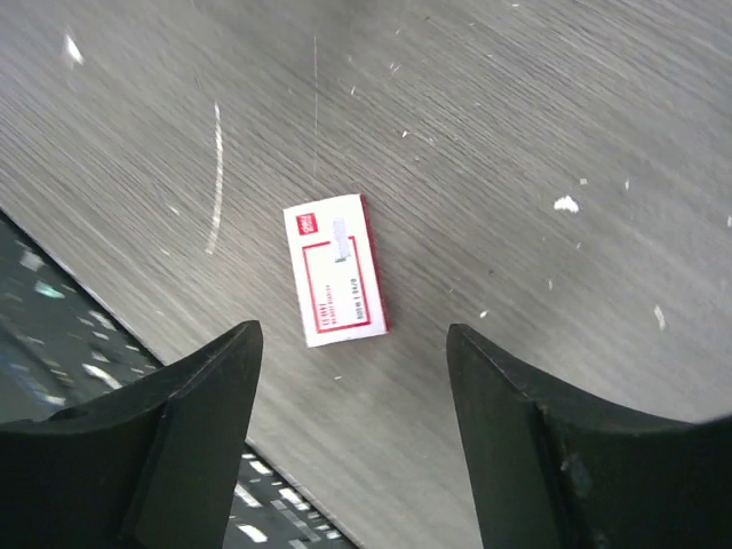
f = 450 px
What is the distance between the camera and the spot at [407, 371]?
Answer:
21.9 centimeters
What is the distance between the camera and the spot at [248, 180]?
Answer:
23.4 centimeters
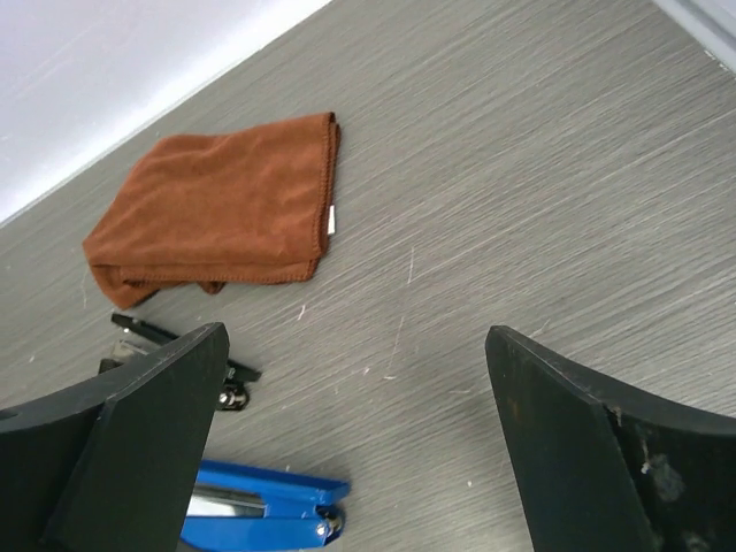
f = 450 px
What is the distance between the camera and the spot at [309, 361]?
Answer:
33.4 centimeters
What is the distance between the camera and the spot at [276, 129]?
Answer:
40.0 centimeters
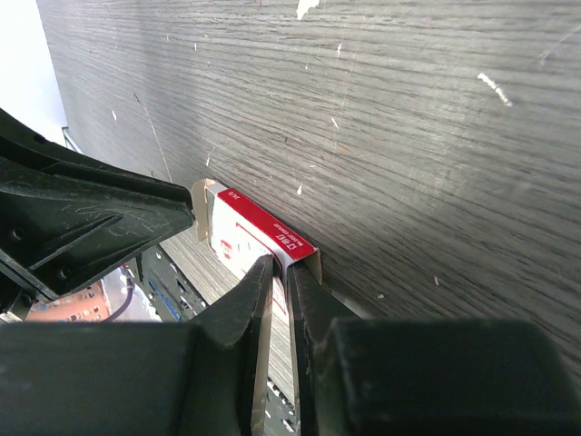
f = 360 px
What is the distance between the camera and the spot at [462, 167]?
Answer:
8.5 centimeters
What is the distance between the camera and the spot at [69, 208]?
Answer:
16.9 centimeters
